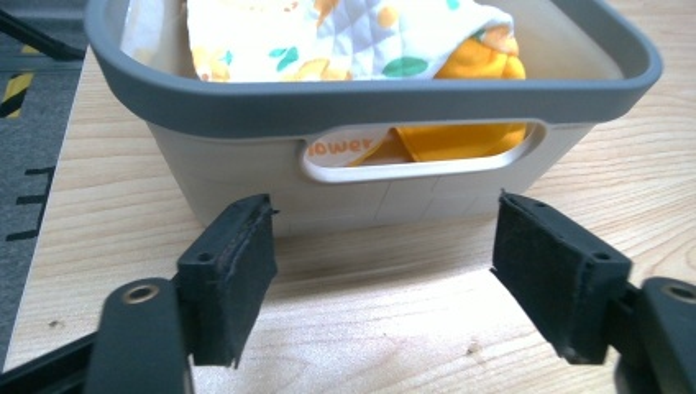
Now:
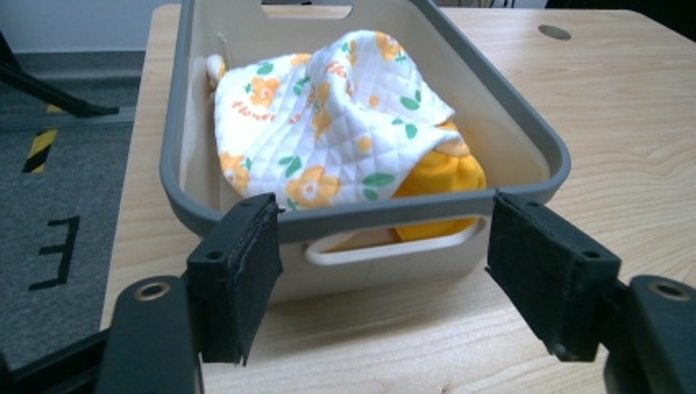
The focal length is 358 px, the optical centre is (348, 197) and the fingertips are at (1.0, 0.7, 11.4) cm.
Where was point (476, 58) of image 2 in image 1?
out of view
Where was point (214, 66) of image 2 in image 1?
out of view
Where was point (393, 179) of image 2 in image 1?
[425, 67]
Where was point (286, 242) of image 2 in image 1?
[273, 132]
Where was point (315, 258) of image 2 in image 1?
[315, 171]
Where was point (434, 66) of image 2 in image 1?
out of view
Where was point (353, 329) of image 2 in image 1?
[358, 275]
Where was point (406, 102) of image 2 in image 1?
out of view
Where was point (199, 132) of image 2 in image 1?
[166, 25]
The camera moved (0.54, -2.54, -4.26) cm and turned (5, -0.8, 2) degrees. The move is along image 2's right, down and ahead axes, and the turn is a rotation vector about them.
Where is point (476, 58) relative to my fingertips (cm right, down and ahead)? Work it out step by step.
In image 1: out of view, so can't triangulate
Depth by eye ≈ 24.3 cm
Right of the camera = (x − centre x) × depth / focal length = (476 − 348) × 24.3 / 358 = 8.7 cm
Down from the camera = (y − centre y) × depth / focal length = (58 − 197) × 24.3 / 358 = -9.4 cm
Offset = (right, down, depth) − fingertips = (8.7, -9.4, 24.3) − (1.0, 0.7, 11.4) = (7.7, -10.1, 12.9) cm
Is that point where the fingertips would close? no
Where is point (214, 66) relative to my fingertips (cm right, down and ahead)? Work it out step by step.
In image 1: out of view, so can't triangulate
Depth by eye ≈ 25.5 cm
Right of the camera = (x − centre x) × depth / focal length = (214 − 348) × 25.5 / 358 = -9.5 cm
Down from the camera = (y − centre y) × depth / focal length = (66 − 197) × 25.5 / 358 = -9.3 cm
Offset = (right, down, depth) − fingertips = (-9.5, -9.3, 25.5) − (1.0, 0.7, 11.4) = (-10.5, -10.0, 14.1) cm
Is that point where the fingertips would close? no
